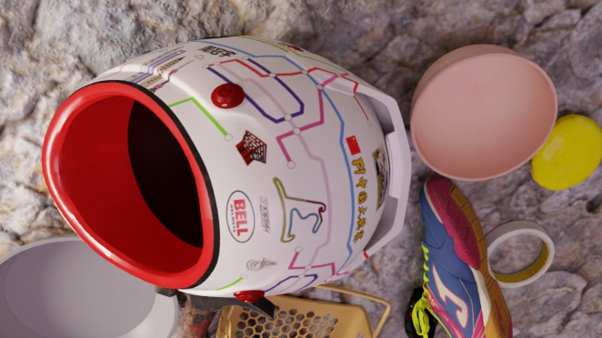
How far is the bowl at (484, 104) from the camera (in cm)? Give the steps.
Edges: (410, 111), (558, 111)
Actual span ≈ 15.3 cm
Apparent span = 558 - 410 = 148 px
Focal length ≈ 830 px
Distance = focal length * actual span / apparent span = 830 * 15.3 / 148 = 85.8 cm
